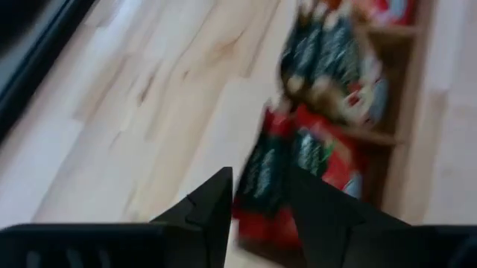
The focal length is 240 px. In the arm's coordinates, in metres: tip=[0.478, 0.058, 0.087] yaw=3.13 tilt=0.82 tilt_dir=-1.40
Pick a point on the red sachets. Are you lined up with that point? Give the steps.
Red sachets: at (320, 156)
Going straight down, the gripper lands at: (264, 184)
Error right in the picture ~ 0.030 m
Error up in the picture ~ 0.017 m
Picture right, in the arm's axes = (cos(yaw), sin(yaw)) = (cos(3.13), sin(3.13)) = (-1.000, 0.012)
Picture up, in the arm's axes = (-sin(yaw), cos(yaw)) = (-0.012, -1.000)
Move = error right * picture right + error up * picture up = 0.030 * (-1.000, 0.012) + 0.017 * (-0.012, -1.000) = (-0.030, -0.017) m
New position = tip + move = (0.478, 0.058) + (-0.030, -0.017) = (0.448, 0.041) m
Distance to move = sqrt((-0.030)**2 + (-0.017)**2) = 0.034 m
Lined up (within 0.02 m)? 0.034 >= 0.02, so no
